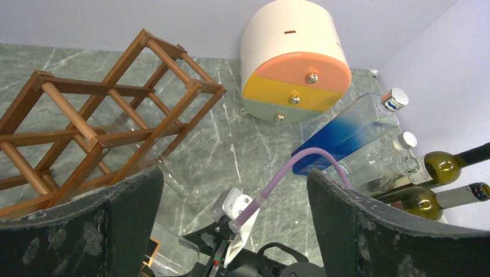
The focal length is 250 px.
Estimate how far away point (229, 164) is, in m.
0.588
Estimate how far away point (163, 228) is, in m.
0.375
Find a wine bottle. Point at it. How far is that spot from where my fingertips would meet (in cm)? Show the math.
Where the fingertips would meet: pixel (234, 169), depth ≈ 14.9 cm
Wine bottle: pixel (441, 164), depth ≈ 51.7 cm
Ahead = object depth - fingertip depth = 51.7 - 14.9 = 36.8 cm
Right of the fingertips ≈ 42.0 cm
Down from the fingertips ≈ 3.3 cm
Distance = √(ahead² + right² + down²) = √(36.8² + 42.0² + 3.3²) = 55.9 cm
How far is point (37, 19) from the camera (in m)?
0.523
